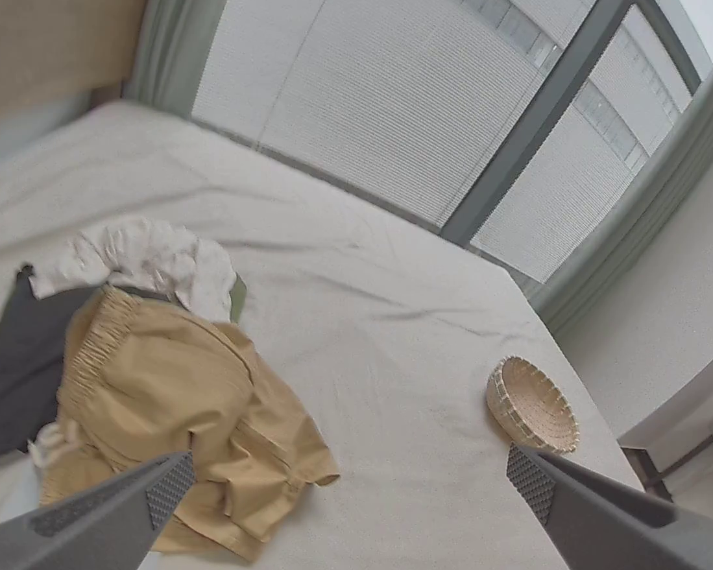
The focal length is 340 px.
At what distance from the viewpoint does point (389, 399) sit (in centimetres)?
59.2

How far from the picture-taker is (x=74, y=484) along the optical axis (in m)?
0.22

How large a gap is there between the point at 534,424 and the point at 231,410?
771 millimetres

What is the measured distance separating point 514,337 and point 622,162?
4.124 ft

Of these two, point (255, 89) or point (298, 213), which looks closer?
point (298, 213)

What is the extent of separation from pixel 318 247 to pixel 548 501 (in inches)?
32.32

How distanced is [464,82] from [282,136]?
2.671ft

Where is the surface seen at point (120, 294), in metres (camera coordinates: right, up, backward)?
(-0.212, -0.009, -0.263)

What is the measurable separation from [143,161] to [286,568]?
0.91 m

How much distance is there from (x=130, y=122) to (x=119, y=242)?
0.72 m

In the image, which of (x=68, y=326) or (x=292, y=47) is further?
(x=292, y=47)

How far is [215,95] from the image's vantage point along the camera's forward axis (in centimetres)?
114.5

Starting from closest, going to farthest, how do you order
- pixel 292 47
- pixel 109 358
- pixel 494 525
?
pixel 109 358 < pixel 494 525 < pixel 292 47

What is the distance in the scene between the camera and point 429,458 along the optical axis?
1.735 feet

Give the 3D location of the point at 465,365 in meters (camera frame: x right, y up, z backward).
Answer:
(0.273, -0.200, -0.808)

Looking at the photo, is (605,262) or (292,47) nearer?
(292,47)

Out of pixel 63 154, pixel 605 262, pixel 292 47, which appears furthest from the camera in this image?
pixel 605 262

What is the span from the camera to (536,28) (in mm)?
1157

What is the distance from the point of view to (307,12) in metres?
1.04

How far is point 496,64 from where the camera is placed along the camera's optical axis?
4.092 feet

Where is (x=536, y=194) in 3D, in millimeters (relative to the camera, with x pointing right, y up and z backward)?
(894, 449, -1528)

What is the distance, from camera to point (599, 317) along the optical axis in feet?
5.95

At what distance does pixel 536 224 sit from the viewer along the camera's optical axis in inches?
64.32
